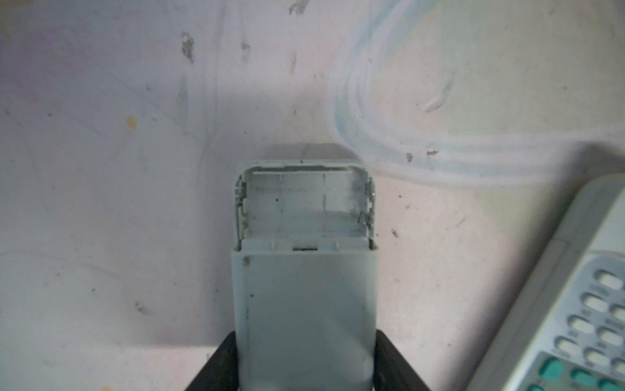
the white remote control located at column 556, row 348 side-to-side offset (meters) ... 0.100 to the right
